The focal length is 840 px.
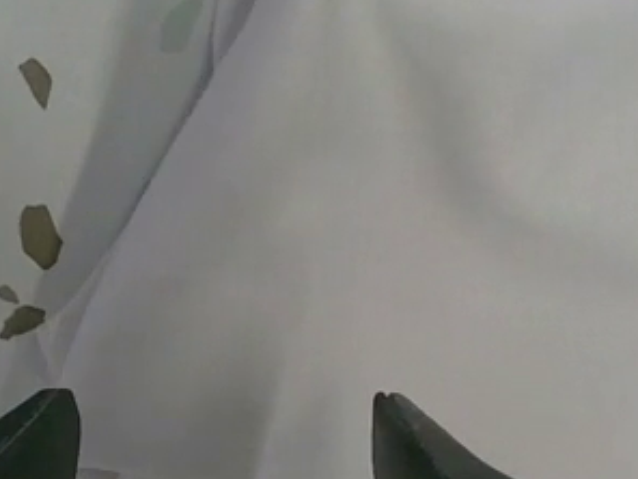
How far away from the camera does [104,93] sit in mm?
176

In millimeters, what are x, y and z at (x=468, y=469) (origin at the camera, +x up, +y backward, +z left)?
(-29, -105, -19)

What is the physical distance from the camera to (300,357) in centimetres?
17.5

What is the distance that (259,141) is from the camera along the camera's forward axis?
0.152m

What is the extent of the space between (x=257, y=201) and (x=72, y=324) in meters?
0.054

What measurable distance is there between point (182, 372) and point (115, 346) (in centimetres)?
1.4

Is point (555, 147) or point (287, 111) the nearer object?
point (287, 111)

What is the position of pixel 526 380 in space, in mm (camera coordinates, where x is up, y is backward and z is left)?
(-32, -191, -46)

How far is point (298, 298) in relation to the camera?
0.561ft

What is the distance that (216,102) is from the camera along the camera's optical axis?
0.154 metres

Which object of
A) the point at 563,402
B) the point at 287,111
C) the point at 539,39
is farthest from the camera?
the point at 563,402

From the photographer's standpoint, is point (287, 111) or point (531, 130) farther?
point (531, 130)

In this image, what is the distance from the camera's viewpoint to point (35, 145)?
17.3cm

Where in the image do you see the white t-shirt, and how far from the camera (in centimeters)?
[535,113], 17.4 centimeters

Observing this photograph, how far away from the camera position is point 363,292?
176 mm

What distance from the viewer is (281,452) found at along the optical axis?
179mm

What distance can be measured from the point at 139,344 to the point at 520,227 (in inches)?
3.27

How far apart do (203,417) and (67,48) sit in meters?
0.081
